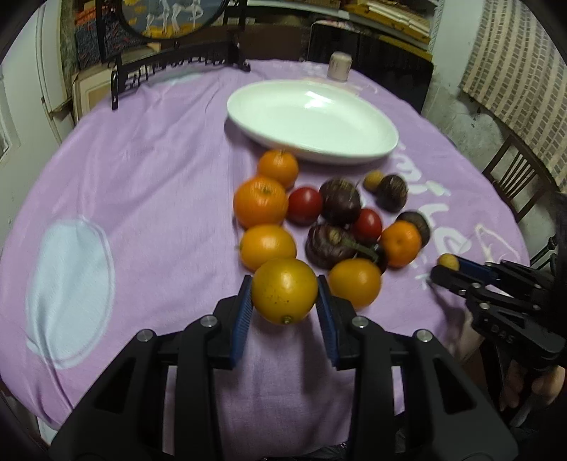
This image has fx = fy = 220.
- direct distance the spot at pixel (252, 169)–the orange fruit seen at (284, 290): 16.1 centimetres
